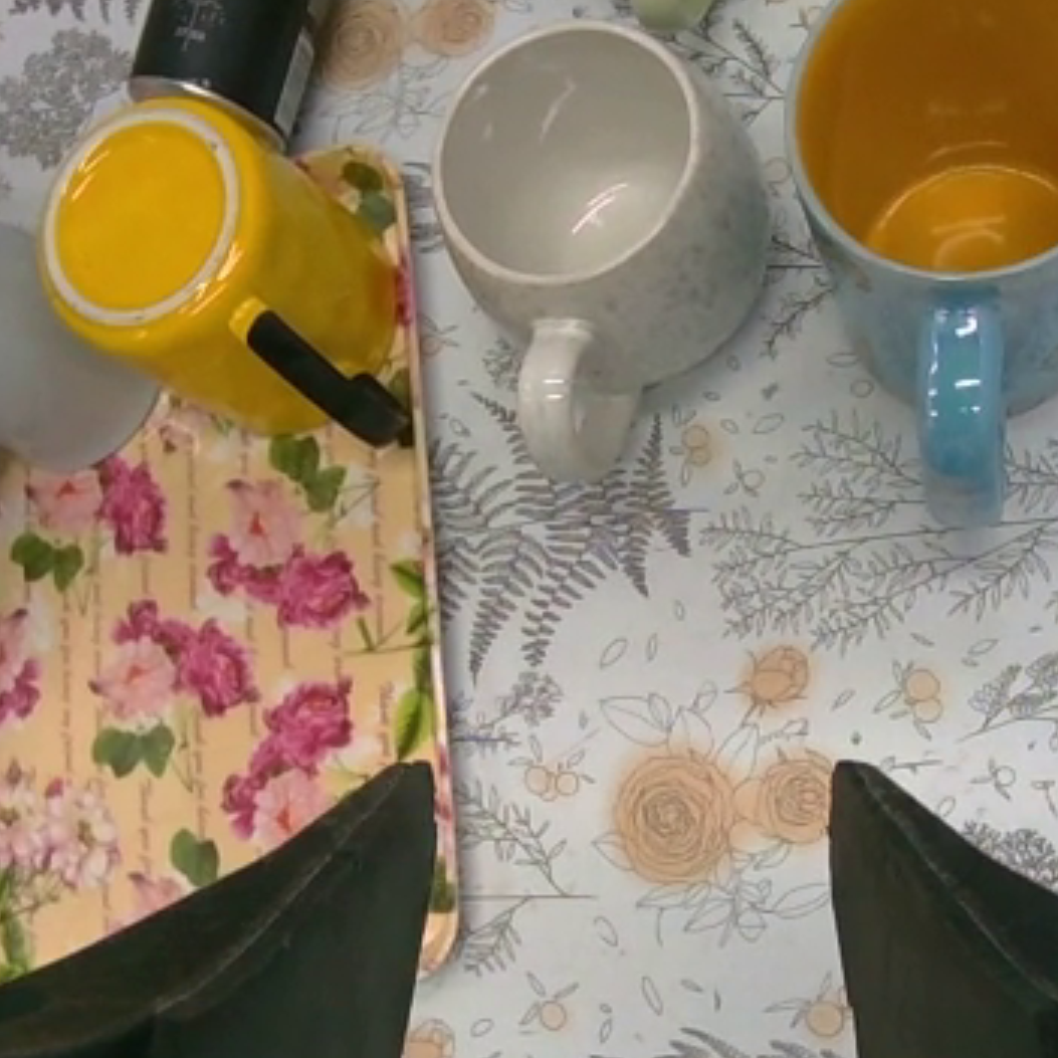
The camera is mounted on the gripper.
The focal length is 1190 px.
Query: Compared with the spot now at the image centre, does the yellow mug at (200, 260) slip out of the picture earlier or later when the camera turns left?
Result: later
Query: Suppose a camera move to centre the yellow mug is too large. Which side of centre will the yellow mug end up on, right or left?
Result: right
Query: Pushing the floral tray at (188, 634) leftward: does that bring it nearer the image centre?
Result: no
